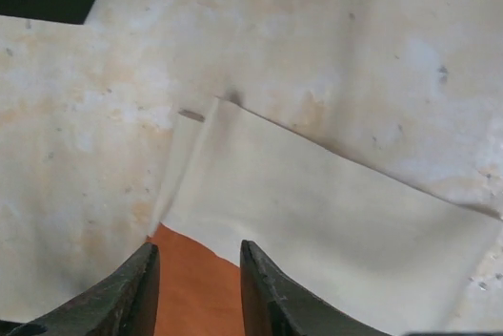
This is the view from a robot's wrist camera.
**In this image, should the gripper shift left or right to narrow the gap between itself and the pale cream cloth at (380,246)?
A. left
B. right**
B

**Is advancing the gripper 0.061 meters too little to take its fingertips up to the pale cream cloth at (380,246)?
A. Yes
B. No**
B

